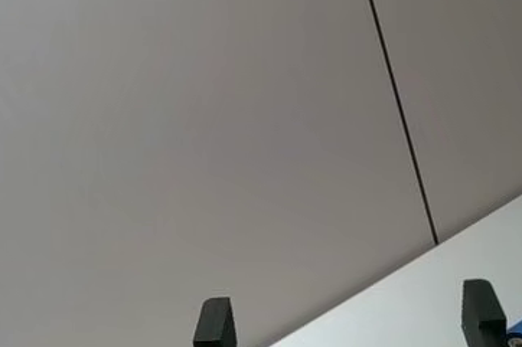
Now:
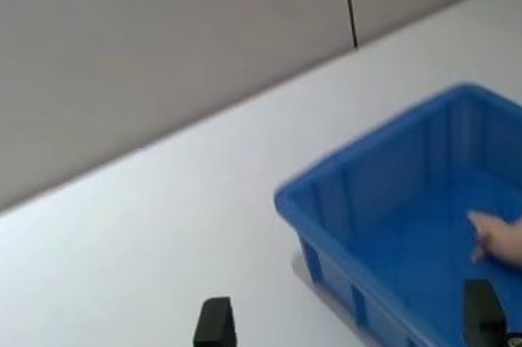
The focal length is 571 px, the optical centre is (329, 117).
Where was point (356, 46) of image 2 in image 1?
[437, 243]
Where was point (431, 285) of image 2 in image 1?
out of view
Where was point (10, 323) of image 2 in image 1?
out of view
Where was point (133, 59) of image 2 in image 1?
[207, 285]
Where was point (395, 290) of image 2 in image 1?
out of view
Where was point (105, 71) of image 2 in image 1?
[181, 300]
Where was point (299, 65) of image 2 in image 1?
[378, 269]
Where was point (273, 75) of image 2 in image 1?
[352, 283]
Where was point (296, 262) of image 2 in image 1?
out of view
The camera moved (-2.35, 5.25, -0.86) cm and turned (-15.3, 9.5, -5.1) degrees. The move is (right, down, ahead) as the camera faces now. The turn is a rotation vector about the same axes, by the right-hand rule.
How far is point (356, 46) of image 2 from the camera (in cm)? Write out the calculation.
Match in image 1: (437, 243)
Lens distortion: small
Corrected for the turn = (437, 243) rotated by (15.3, -9.5, 5.1) degrees = (335, 92)
Disparity in y = 92 − 46 = 46 px
Pixels from centre = 92 − 117 = -25 px
Depth = (focal length × move down − pixels from centre × move ahead) ÷ disparity = (571 × 5.25 − (-25) × (-0.86)) ÷ 46 = (2997.75 − 21.5) ÷ 46 = 2976.25 ÷ 46 = 64.7 cm
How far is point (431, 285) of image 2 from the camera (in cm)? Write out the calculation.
Match in image 1: out of view, so can't triangulate
Depth ≈ 36.0 cm
